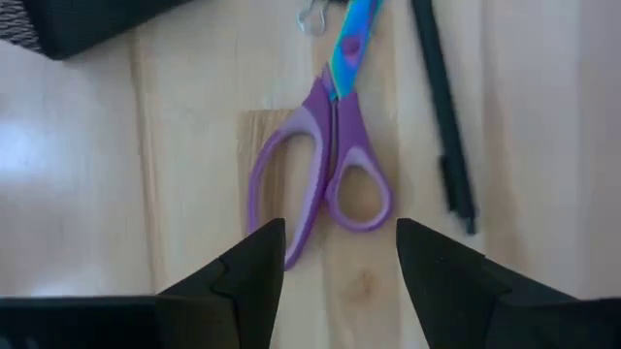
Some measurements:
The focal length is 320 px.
Aiming the tool tip at the scissors located at (331, 102) without moving forward requires 0.1 centimeters to the left and 3.6 centimeters up.
The forward offset of the scissors located at (331, 102) from the gripper's fingertips along the tool axis is 7.1 centimeters.
